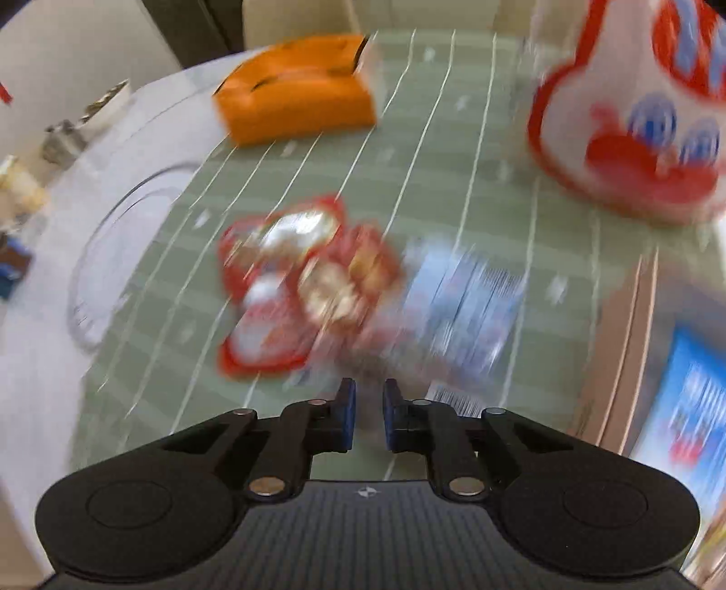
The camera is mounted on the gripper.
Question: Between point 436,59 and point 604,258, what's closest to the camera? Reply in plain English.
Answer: Point 604,258, I think.

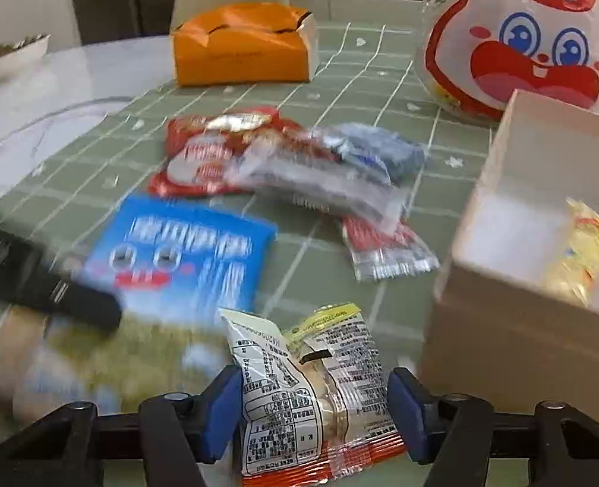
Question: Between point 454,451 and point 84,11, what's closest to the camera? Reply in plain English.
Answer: Point 454,451, I think.

